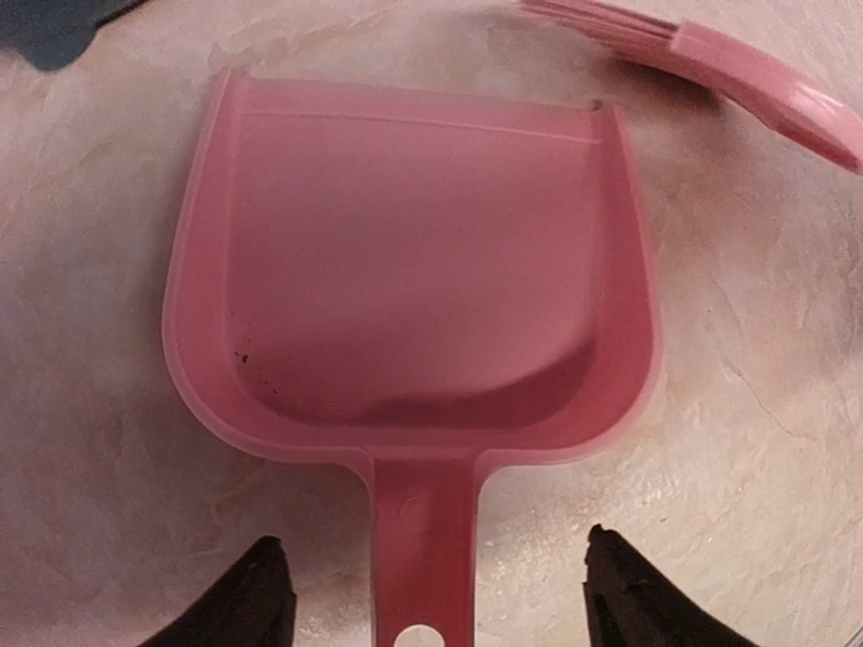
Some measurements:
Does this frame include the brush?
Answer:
yes
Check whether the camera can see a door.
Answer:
no
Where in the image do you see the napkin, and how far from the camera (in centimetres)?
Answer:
No napkin in view, so I can't say.
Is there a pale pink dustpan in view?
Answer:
yes
